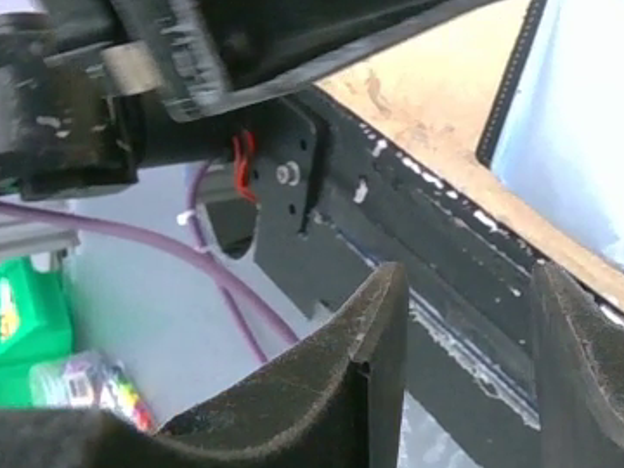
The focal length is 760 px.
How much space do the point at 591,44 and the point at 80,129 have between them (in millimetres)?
247

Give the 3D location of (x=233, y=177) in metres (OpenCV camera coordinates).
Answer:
(-0.046, -0.035, 0.482)

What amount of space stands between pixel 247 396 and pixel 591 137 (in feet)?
0.681

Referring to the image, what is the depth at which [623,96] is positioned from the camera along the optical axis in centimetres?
24.3

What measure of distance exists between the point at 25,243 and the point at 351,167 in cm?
48.5

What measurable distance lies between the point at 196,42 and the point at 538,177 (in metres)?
0.181

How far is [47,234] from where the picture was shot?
793 millimetres

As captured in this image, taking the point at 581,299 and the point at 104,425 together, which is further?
the point at 581,299

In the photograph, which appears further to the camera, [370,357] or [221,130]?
[221,130]

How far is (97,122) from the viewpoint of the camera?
1.293 ft

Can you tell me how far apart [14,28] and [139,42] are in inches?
11.38

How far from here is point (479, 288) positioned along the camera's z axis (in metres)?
0.325

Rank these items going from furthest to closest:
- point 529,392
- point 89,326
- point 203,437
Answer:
point 89,326 → point 529,392 → point 203,437

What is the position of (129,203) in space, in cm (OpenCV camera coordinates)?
(-14.1, -2.5, 64.7)

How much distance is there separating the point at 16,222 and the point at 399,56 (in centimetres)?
53.7

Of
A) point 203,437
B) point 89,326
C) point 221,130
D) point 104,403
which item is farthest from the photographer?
point 89,326

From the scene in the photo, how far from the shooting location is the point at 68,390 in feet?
2.474

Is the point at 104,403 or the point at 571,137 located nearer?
the point at 571,137

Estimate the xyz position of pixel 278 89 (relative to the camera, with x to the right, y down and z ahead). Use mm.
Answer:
(-6, -26, 141)

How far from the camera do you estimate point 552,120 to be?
0.271 meters

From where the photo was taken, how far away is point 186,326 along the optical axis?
0.600 m

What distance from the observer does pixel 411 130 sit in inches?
13.71

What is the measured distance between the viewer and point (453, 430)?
0.352 metres
